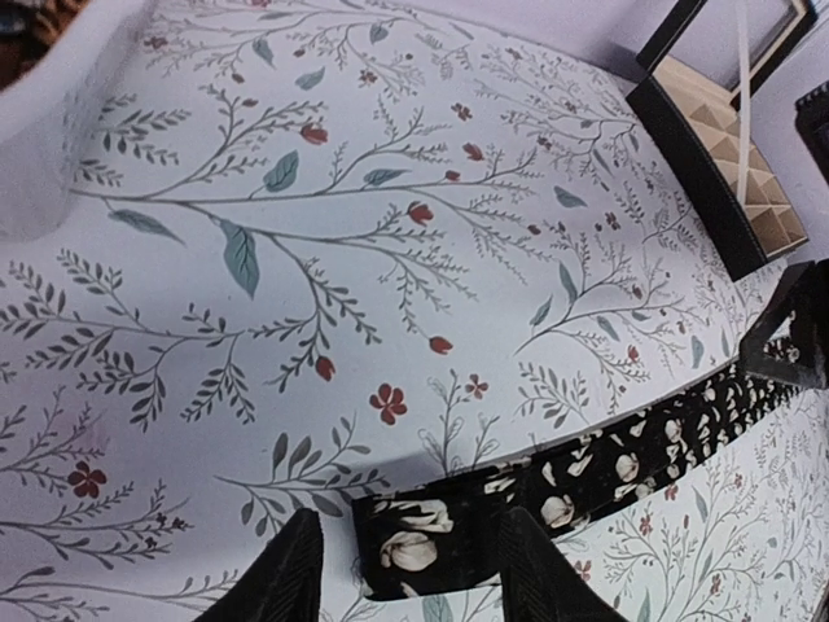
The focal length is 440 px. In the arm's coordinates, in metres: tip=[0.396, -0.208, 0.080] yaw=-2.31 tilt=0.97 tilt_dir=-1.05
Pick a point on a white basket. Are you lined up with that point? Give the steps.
White basket: at (49, 110)
Where the gripper would land if lowered vertically: (332, 518)
Gap right in the picture ≈ -0.116 m
Gap up in the picture ≈ 0.095 m
Picture right, in the arm's axes = (cos(yaw), sin(yaw)) = (cos(-2.31), sin(-2.31)) = (-0.674, -0.739)
Picture up, in the arm's axes = (-sin(yaw), cos(yaw)) = (0.739, -0.674)
Move = gap right × picture right + gap up × picture up = -0.116 × (-0.674, -0.739) + 0.095 × (0.739, -0.674) = (0.148, 0.022) m
Goal = tip + move = (0.396, -0.208) + (0.148, 0.022) = (0.544, -0.186) m
Distance to move = √(0.148² + 0.022²) = 0.150 m
Lined up (within 0.02 m)? 0.150 ≥ 0.02, so no
